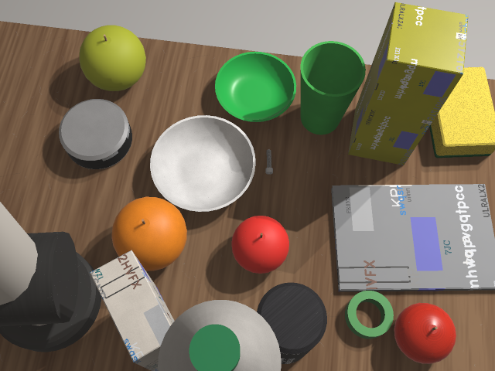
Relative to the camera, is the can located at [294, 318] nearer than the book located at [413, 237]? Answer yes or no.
Yes

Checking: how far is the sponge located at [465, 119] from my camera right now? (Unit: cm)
It's about 70.4cm away.

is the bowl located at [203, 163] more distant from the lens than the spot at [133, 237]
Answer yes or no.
Yes

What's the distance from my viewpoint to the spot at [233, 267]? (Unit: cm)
Its depth is about 66.9cm.

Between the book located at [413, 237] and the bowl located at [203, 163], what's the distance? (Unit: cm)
My estimate is 27.0cm.

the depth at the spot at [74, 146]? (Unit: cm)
68.7cm or so.

